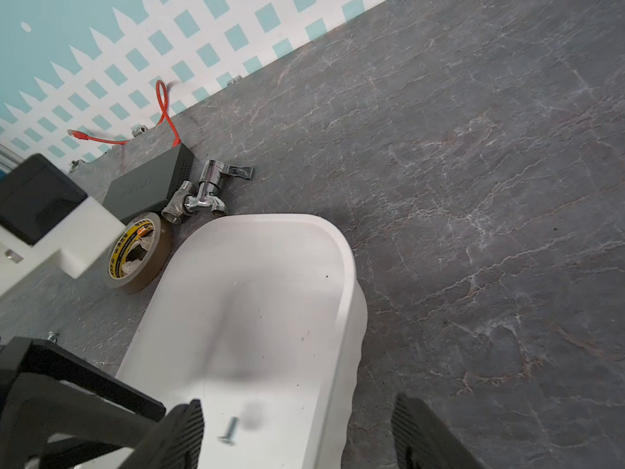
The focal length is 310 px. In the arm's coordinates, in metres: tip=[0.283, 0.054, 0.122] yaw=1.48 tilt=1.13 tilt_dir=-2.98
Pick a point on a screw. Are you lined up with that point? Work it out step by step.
Screw: pixel (226, 438)
Going straight down, the gripper lands at: (390, 451)
Error right in the image ≈ -0.119 m
Error up in the image ≈ 0.010 m
Image right, in the arm's axes = (cos(yaw), sin(yaw)) = (cos(1.48), sin(1.48)) = (0.091, 0.996)
Image up, in the arm's axes = (-sin(yaw), cos(yaw)) = (-0.996, 0.091)
Move = error right × image right + error up × image up = -0.119 × (0.091, 0.996) + 0.010 × (-0.996, 0.091) = (-0.021, -0.118) m
New position = tip + move = (0.283, 0.054) + (-0.021, -0.118) = (0.262, -0.064) m
Length of the move = √((-0.021)² + (-0.118)²) = 0.120 m
Lined up (within 0.02 m)? 0.120 ≥ 0.02, so no
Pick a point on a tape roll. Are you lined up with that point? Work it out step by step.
Tape roll: pixel (150, 253)
Going straight down, the gripper lands at: (390, 451)
Error right in the image ≈ -0.246 m
Error up in the image ≈ 0.190 m
Image right, in the arm's axes = (cos(yaw), sin(yaw)) = (cos(1.48), sin(1.48)) = (0.091, 0.996)
Image up, in the arm's axes = (-sin(yaw), cos(yaw)) = (-0.996, 0.091)
Move = error right × image right + error up × image up = -0.246 × (0.091, 0.996) + 0.190 × (-0.996, 0.091) = (-0.212, -0.228) m
New position = tip + move = (0.283, 0.054) + (-0.212, -0.228) = (0.071, -0.174) m
Length of the move = √((-0.212)² + (-0.228)²) = 0.311 m
Lined up (within 0.02 m)? 0.311 ≥ 0.02, so no
